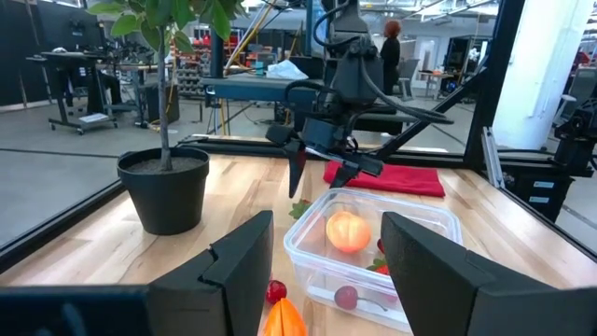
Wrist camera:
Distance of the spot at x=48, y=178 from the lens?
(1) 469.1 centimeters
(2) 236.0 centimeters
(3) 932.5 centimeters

2

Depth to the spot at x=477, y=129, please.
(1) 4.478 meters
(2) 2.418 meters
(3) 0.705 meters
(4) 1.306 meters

3

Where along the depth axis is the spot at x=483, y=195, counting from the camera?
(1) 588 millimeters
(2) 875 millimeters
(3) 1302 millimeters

1

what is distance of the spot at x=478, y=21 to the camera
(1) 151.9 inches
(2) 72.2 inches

1

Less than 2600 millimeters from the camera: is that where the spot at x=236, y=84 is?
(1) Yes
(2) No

1

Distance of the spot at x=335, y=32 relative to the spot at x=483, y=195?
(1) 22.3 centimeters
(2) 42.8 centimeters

2

